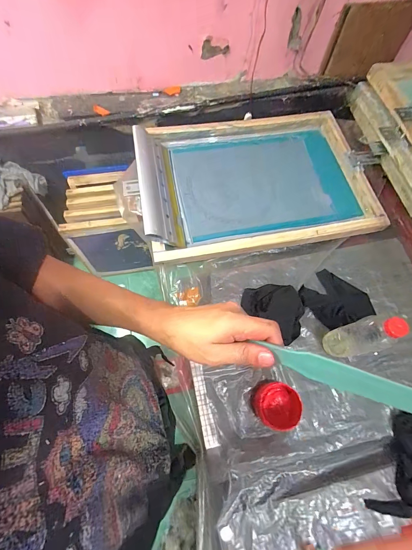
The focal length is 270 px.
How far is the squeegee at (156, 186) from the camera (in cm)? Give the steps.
Edge pixels: (143, 127), (166, 244)
Physical size ~ 32.8 cm
Size in the image = sqrt((166 - 143)**2 + (244 - 127)**2) = 119 px
Depth = focal length * physical size / size in the image = 270 * 32.8 / 119 = 74.4 cm
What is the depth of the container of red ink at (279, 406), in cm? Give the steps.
Edge pixels: (250, 406), (302, 406)
Physical size ~ 11.0 cm
Size in the image = 302 - 250 = 52 px
Depth = focal length * physical size / size in the image = 270 * 11.0 / 52 = 57.1 cm
